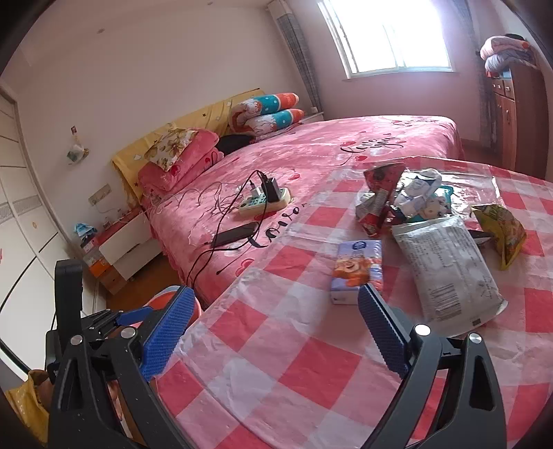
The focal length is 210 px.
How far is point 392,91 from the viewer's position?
1.876m

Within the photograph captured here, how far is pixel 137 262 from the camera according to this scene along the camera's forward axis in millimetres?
1505

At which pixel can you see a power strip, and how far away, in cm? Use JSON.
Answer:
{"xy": [261, 201], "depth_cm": 69.4}

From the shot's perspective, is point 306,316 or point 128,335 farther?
point 306,316

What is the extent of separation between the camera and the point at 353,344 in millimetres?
165

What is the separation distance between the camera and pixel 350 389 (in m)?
0.130

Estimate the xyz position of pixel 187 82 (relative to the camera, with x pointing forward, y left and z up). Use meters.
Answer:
(1.737, 0.986, 1.579)

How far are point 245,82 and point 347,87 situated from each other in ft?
4.321

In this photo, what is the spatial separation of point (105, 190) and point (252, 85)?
6.817 feet

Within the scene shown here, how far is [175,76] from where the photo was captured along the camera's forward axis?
1.632 meters

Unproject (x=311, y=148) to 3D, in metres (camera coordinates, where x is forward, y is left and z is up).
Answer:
(1.078, -0.176, 0.432)

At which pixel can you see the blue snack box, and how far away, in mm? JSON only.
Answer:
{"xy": [357, 271], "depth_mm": 201}

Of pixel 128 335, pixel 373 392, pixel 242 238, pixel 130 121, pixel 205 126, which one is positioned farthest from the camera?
pixel 205 126

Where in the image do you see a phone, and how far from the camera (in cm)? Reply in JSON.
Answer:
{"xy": [235, 235], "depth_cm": 60.4}

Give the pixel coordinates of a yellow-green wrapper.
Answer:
(500, 235)

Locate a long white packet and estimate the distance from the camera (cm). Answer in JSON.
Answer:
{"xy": [446, 269], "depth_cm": 15.2}

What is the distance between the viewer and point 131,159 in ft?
5.085

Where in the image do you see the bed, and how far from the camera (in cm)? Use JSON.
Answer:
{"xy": [311, 152], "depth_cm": 102.3}

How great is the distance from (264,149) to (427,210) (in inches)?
55.89

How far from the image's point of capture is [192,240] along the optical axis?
68.3cm

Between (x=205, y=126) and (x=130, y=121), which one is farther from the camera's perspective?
(x=205, y=126)

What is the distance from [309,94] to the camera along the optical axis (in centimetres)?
258.3

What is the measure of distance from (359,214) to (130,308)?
166.0 cm
